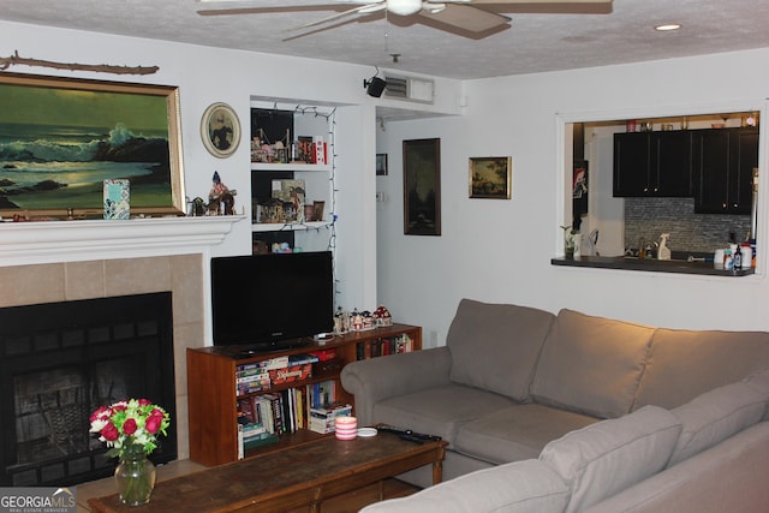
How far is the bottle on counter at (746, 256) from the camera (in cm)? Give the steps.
Edges: (746, 243), (748, 268)
Physical span ≈ 16.9 cm
Span in pixels = sqrt((748 - 746)^2 + (268 - 243)^2) = 25 px
Focal length ≈ 820 px
Depth = focal length * physical span / span in pixels = 820 * 16.9 / 25 = 554.3 cm
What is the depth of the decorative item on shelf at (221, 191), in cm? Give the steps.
Edges: (217, 171), (213, 214)
Physical span ≈ 27.2 cm
Span in pixels = sqrt((217 - 213)^2 + (214 - 171)^2) = 43 px
Depth = focal length * physical span / span in pixels = 820 * 27.2 / 43 = 518.7 cm
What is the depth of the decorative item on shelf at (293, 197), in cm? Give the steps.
Edges: (296, 179), (296, 221)
Physical span ≈ 31.0 cm
Span in pixels = 221 - 179 = 42 px
Depth = focal length * physical span / span in pixels = 820 * 31.0 / 42 = 605.2 cm
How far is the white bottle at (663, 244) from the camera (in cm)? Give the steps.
Edges: (664, 233), (664, 259)
Physical span ≈ 23.0 cm
Span in pixels = 259 - 233 = 26 px
Depth = focal length * physical span / span in pixels = 820 * 23.0 / 26 = 725.4 cm
